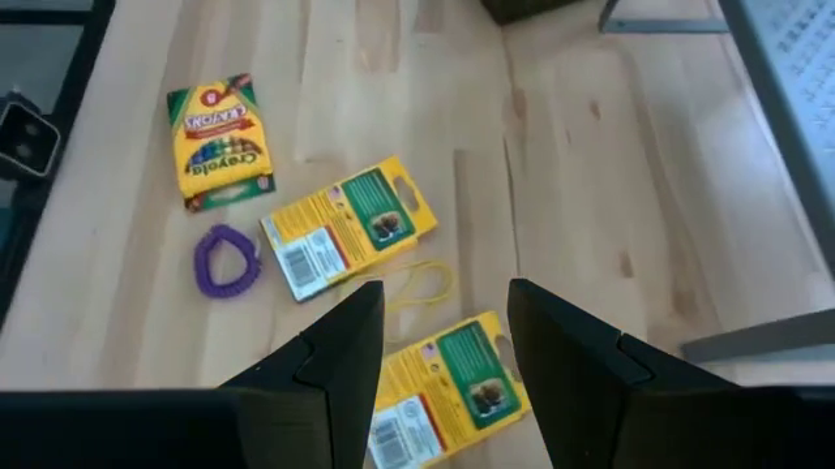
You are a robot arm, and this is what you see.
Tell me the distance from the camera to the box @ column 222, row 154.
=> That's 333 millimetres.
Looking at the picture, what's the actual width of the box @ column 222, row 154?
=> My estimate is 72 millimetres.
